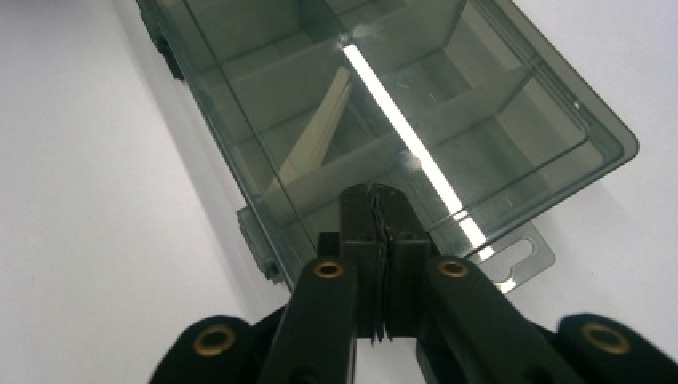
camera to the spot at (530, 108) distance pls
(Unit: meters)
0.145 meters.
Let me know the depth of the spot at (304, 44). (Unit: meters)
0.191 meters.
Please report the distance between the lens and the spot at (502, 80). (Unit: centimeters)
14.1 centimeters.
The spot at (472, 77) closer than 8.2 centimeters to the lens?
No.
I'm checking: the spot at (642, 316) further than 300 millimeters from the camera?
No.
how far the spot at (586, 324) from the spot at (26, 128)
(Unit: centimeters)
23.5 centimeters.
